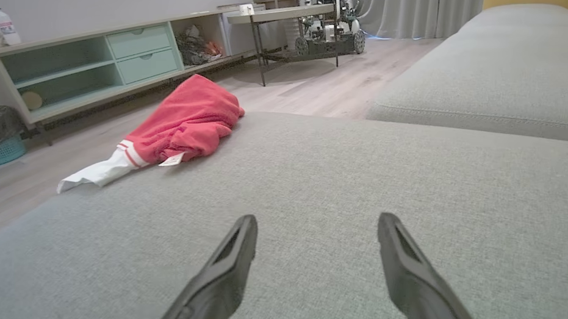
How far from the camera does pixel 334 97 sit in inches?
74.69

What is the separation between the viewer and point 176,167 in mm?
406

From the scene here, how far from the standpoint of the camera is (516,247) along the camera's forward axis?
189 mm

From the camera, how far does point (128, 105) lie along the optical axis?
242.2 centimetres

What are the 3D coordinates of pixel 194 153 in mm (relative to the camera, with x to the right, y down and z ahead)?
(-115, -7, 407)

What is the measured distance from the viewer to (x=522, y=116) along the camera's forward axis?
49.9 cm

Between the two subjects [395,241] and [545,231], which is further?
[545,231]

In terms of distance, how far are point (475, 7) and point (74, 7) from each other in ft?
11.456

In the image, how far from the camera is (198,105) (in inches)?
18.79

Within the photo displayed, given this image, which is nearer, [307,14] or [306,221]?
[306,221]

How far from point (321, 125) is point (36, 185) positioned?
1451 mm

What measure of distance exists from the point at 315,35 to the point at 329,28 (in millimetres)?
166

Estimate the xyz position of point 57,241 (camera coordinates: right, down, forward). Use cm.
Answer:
(-23.2, 8.5, 31.8)

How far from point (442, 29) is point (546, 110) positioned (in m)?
3.425

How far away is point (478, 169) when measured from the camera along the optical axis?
28.2 cm

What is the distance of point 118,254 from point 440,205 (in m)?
0.288

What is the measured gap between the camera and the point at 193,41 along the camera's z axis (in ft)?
8.747

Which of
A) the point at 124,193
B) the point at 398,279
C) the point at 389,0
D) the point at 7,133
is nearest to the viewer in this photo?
the point at 398,279

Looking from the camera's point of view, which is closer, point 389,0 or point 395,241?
point 395,241

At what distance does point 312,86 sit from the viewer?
2192 millimetres

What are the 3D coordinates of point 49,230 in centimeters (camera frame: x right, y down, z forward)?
(-25.6, 7.8, 34.1)

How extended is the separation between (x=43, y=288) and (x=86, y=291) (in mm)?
53

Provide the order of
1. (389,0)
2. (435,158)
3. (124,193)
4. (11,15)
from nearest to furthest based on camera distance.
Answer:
(435,158), (124,193), (11,15), (389,0)
